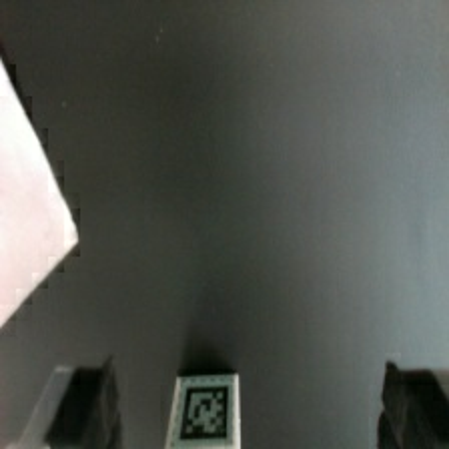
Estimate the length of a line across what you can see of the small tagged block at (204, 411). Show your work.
Real size ≈ 3.1 cm
Edge pixels: (171, 411), (239, 411)
Size in pixels = 239 - 171 = 68 px
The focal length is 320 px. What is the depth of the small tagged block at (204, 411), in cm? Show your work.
Depth = focal length · real size / size in pixels = 320 · 3.1 / 68 = 14.6 cm
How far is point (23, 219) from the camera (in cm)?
14.4
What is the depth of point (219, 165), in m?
0.14
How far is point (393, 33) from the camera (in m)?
0.13
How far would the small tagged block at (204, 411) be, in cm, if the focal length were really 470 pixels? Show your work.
Depth = focal length · real size / size in pixels = 470 · 3.1 / 68 = 21.4 cm
